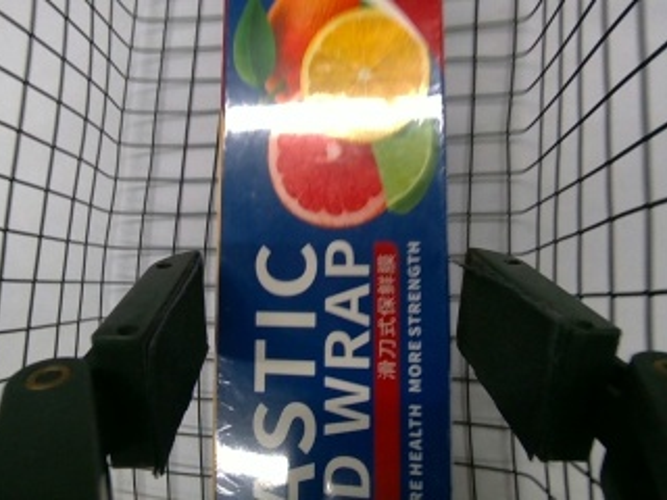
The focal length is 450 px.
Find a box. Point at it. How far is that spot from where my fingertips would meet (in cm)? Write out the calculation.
Where the fingertips would meet: pixel (331, 276), depth ≈ 11.2 cm
Box: pixel (334, 315), depth ≈ 9.5 cm
Forward = object depth - fingertip depth = 9.5 - 11.2 = -1.7 cm
Right of the fingertips ≈ -0.1 cm
Down from the fingertips ≈ 0.7 cm
Distance = sqrt(forward^2 + right^2 + down^2) = sqrt((-1.7)^2 + (-0.1)^2 + 0.7^2) = 1.8 cm
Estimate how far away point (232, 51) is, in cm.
10.7
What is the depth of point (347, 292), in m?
0.10
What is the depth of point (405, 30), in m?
0.10
